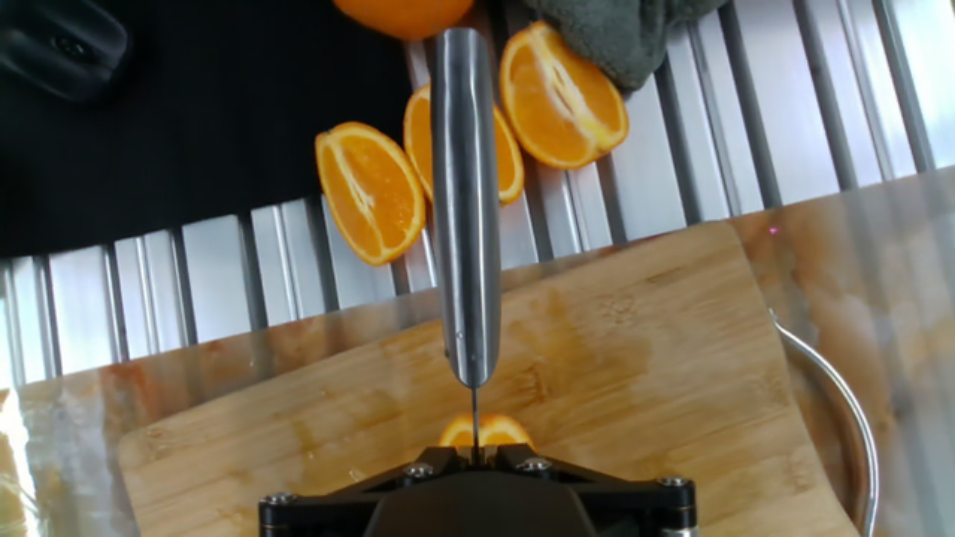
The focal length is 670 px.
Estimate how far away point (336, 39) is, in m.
0.380
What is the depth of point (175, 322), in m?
0.375
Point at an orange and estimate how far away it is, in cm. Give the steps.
Pixel: (561, 97)
Edges: (504, 52), (606, 153)
Span in pixels = √((606 - 504)² + (153 - 52)²) = 144 px
True span ≈ 7.4 cm
Distance = focal length × true span / span in pixels = 670 × 7.4 / 144 = 34.4 cm
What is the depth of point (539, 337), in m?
0.341
